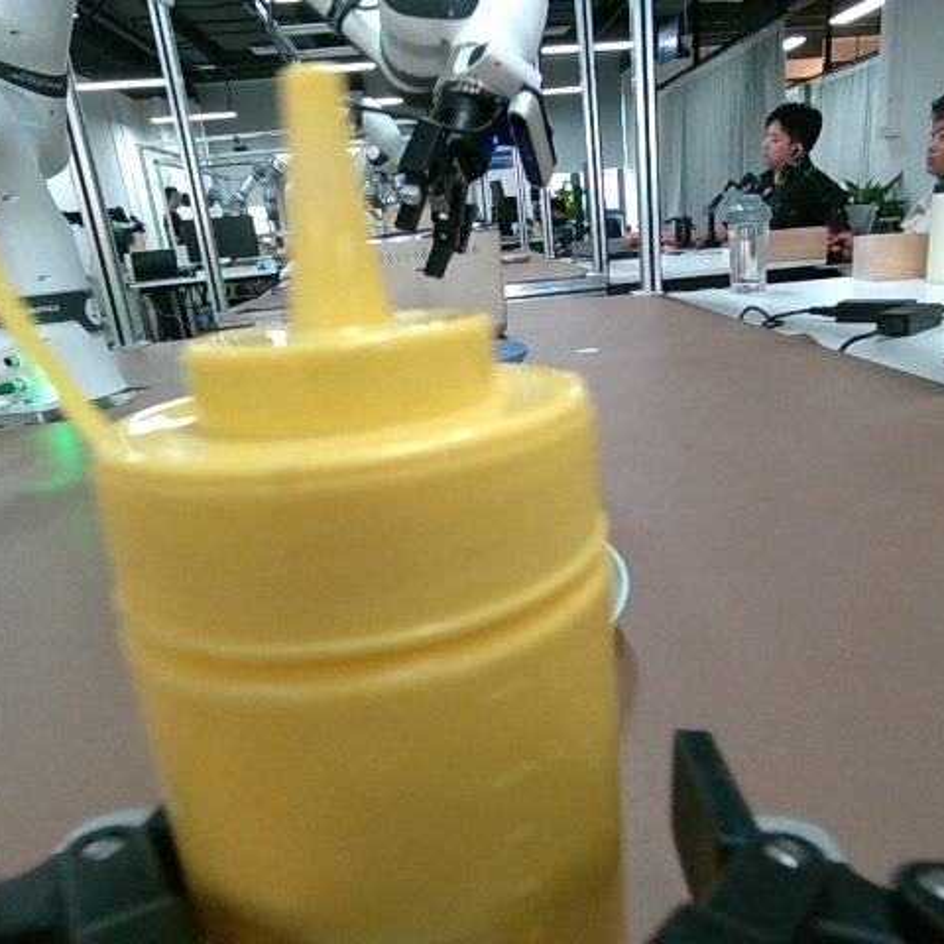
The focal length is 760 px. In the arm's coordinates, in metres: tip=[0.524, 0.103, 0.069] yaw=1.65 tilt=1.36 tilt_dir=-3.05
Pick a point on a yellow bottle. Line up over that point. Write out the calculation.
Yellow bottle: pixel (354, 531)
Spot straight below the gripper: below the image
Offset right in the image ≈ 0.001 m
Offset up in the image ≈ -0.065 m, ignoring height (the point only appears above the landing spot because of the viewpoint)
Image right, in the arm's axes = (cos(yaw), sin(yaw)) = (cos(1.65), sin(1.65)) = (-0.079, 0.997)
Image up, in the arm's axes = (-sin(yaw), cos(yaw)) = (-0.997, -0.079)
Move = offset right × image right + offset up × image up = 0.001 × (-0.079, 0.997) + (-0.065) × (-0.997, -0.079) = (0.065, 0.006) m
New position = tip + move = (0.524, 0.103) + (0.065, 0.006) = (0.589, 0.109) m
Length of the move = √(0.065² + 0.006²) = 0.065 m
Lined up before moving (within 0.02 m)? 0.065 ≥ 0.02, so no
